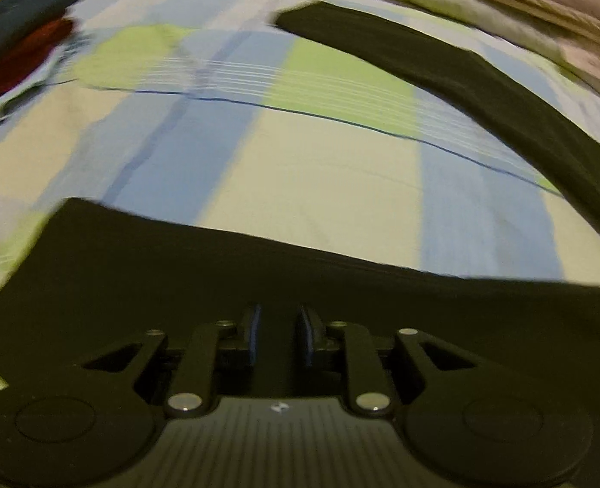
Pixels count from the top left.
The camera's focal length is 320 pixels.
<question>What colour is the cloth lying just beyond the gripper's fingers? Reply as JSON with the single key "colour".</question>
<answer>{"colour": "black"}</answer>
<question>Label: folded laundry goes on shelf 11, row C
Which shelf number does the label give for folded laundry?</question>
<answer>The label says folded laundry goes on shelf 11.</answer>
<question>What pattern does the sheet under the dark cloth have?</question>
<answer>Large coloured checks</answer>
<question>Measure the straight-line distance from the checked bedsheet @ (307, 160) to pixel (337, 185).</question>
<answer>31 millimeters</answer>
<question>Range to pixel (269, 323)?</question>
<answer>161 millimeters</answer>
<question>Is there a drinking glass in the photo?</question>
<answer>No, there isn't.</answer>
